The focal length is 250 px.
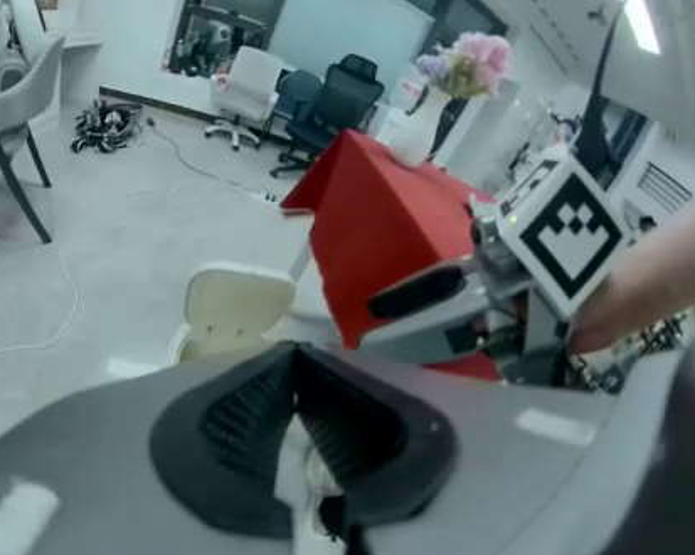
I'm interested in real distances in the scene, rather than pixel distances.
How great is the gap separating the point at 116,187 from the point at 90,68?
1542mm

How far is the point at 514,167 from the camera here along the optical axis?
299.1cm

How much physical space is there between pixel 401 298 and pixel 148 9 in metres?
2.90

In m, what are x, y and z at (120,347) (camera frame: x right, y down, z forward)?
(-0.720, 0.276, 0.643)

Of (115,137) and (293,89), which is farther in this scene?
(293,89)

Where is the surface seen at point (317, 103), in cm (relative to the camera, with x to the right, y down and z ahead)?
(-20.8, -148.4, 184.6)

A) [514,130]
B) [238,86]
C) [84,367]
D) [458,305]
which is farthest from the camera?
[514,130]

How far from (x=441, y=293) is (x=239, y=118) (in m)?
2.43

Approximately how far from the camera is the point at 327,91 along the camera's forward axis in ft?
5.80

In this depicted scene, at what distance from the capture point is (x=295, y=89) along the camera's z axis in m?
1.93

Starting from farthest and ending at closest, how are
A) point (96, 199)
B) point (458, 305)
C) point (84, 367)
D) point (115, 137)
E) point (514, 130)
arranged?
point (514, 130)
point (115, 137)
point (96, 199)
point (84, 367)
point (458, 305)

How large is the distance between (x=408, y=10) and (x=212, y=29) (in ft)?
7.18

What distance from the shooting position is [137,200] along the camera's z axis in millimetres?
994

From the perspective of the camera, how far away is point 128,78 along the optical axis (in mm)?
1335

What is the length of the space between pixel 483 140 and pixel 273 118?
250.7 centimetres

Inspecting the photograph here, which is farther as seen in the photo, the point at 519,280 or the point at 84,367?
the point at 84,367

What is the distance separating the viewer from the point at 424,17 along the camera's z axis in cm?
198.7

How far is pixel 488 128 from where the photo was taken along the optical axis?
265.2cm

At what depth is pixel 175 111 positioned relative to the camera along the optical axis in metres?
1.79

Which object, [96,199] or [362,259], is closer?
[362,259]

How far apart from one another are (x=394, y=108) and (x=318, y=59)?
0.99 meters

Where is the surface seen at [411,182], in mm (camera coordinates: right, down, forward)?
(140, -194, 516)

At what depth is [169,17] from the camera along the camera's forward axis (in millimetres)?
1107
